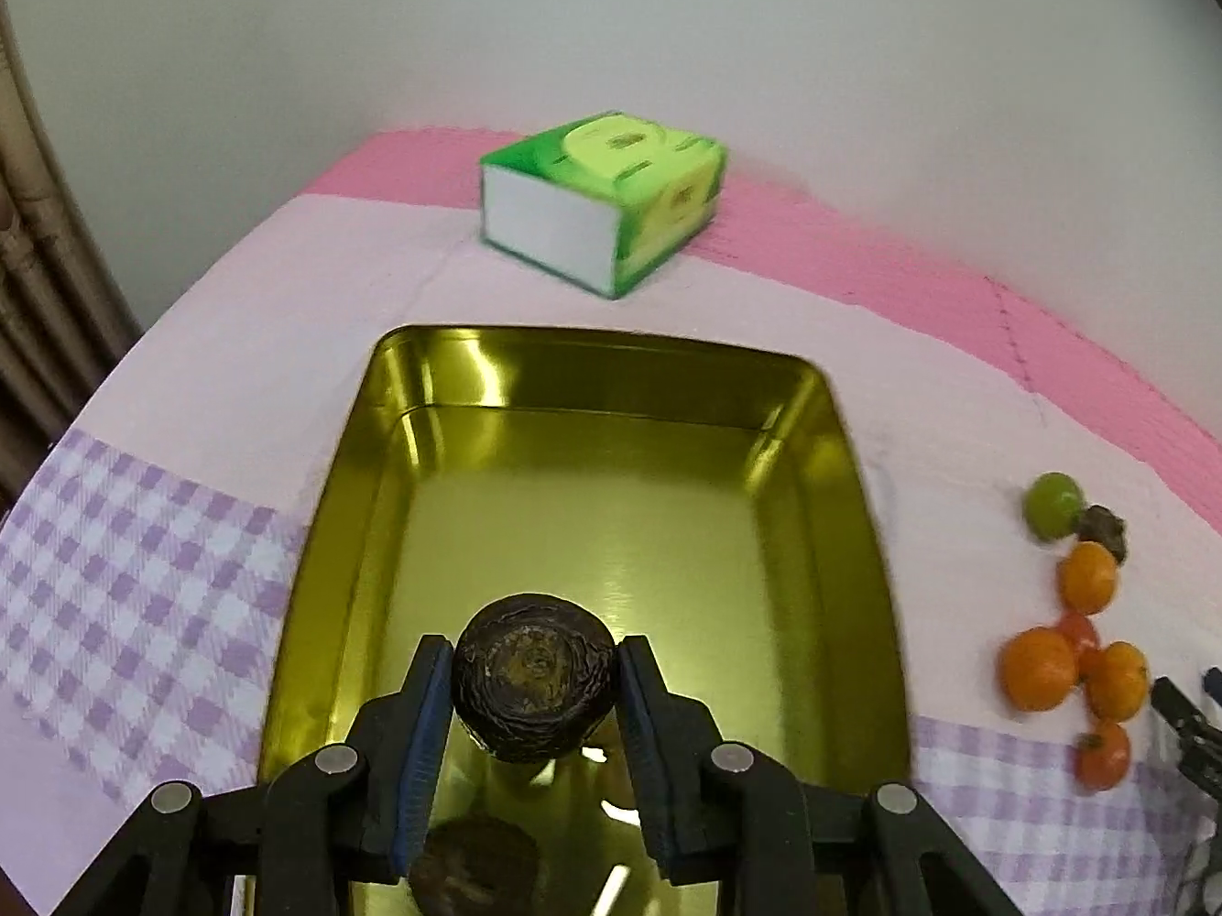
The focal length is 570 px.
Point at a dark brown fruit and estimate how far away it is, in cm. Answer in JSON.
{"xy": [530, 668], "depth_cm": 11.0}
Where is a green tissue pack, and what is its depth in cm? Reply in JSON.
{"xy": [592, 201], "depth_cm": 25.1}
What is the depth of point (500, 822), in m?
0.147
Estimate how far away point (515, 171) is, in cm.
26.5
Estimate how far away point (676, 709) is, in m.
0.091
